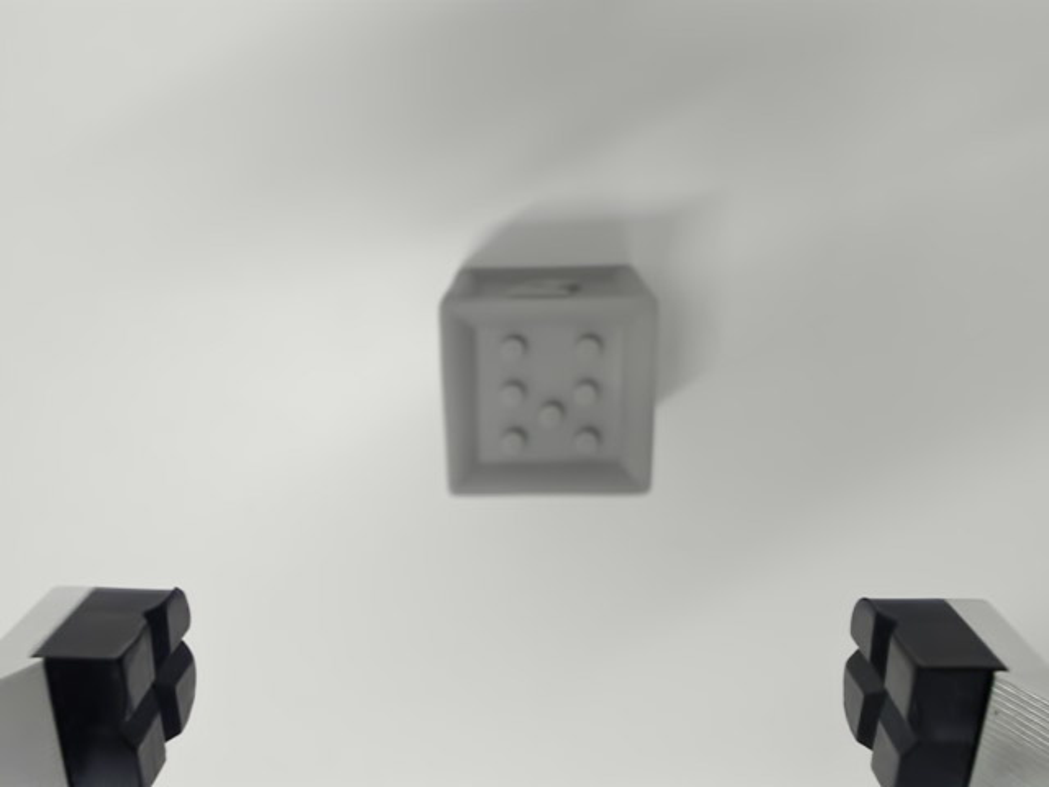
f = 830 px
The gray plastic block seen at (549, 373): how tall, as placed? It's 2.1in tall.
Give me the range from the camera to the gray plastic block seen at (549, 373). The depth is 8.5in.
